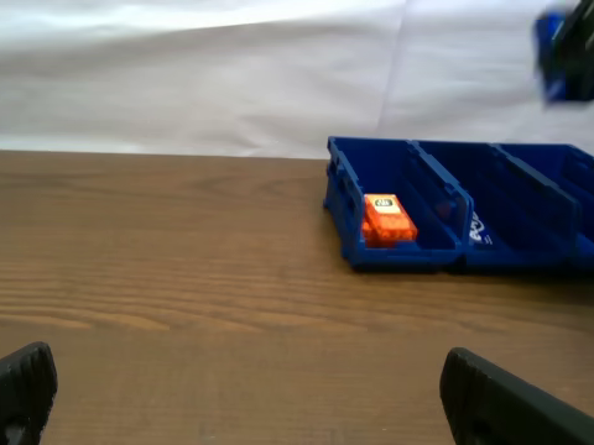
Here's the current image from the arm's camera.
How far is the orange pack seen at column 389, row 219 from the end of the gripper fingers, in mm? Just the number.
Answer: 324
